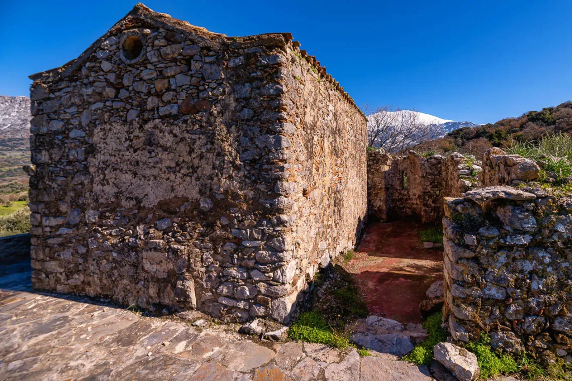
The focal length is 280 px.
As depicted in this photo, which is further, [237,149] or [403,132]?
[403,132]

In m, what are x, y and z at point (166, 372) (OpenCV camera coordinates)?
(-1.28, 1.95, 3.04)

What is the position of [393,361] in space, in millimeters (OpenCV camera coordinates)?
(1198, 1903, 3158)

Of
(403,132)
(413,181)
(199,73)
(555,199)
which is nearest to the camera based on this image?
(555,199)

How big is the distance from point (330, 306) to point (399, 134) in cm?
2158

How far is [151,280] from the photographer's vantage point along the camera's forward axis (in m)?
4.27

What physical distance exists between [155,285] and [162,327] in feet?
2.06

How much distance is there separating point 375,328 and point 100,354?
348 centimetres

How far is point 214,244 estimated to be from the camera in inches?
156

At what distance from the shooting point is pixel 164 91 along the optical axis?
4164mm

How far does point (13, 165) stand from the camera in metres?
42.5

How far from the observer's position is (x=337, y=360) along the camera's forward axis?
3.20m

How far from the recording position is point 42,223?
15.8 feet

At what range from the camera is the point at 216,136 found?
3.93 meters

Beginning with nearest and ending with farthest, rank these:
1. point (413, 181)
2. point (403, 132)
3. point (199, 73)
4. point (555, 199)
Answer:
point (555, 199), point (199, 73), point (413, 181), point (403, 132)

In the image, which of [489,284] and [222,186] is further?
[222,186]

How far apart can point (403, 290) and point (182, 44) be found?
5.54 metres

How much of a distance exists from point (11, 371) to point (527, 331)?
221 inches

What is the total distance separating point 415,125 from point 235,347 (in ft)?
77.5

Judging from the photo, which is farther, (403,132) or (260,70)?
(403,132)

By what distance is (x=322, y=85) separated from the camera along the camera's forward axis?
5.38 metres

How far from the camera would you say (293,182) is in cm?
392

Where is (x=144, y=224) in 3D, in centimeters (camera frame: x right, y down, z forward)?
(-216, 52, 431)
